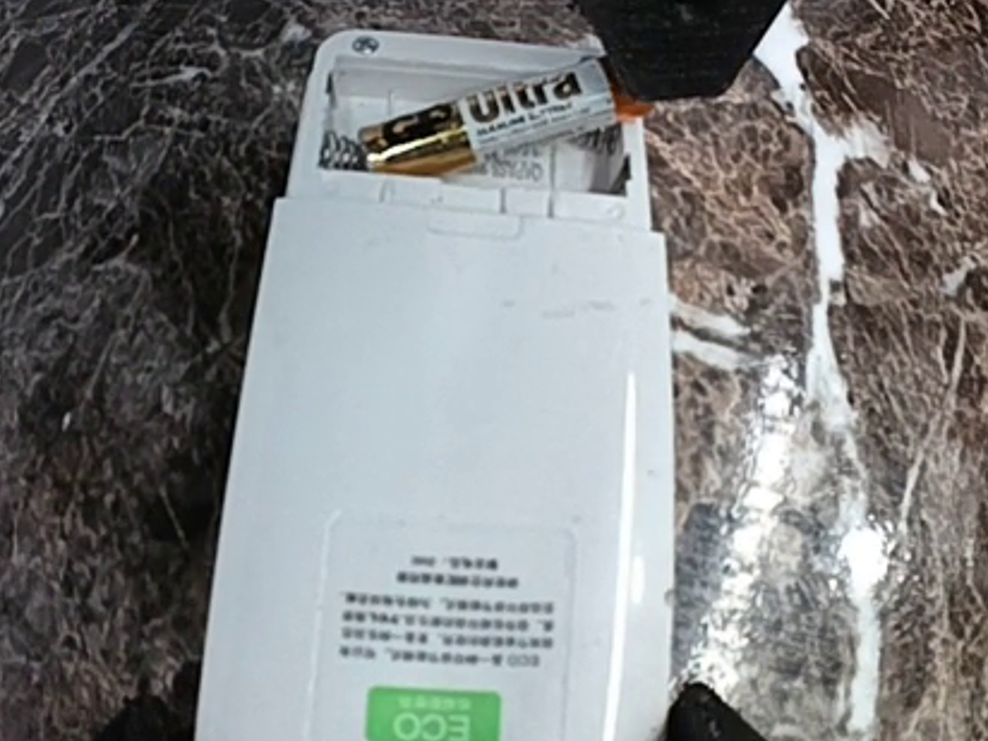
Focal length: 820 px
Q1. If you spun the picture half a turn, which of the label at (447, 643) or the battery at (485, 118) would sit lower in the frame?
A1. The battery

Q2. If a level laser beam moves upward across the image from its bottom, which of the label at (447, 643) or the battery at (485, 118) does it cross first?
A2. The label

